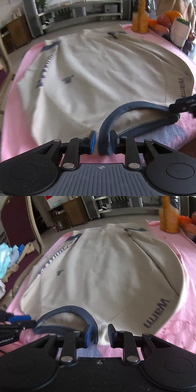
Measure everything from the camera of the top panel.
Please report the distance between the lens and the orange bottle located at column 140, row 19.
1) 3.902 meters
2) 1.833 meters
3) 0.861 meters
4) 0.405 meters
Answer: 4)
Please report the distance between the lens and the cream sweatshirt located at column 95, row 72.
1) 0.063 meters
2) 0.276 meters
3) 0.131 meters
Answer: 2)
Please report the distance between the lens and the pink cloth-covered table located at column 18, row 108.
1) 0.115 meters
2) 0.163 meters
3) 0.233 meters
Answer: 3)
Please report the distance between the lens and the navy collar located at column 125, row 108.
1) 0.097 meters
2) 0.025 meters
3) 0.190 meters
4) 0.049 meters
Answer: 3)
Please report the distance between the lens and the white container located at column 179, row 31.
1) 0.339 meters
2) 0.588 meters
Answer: 1)
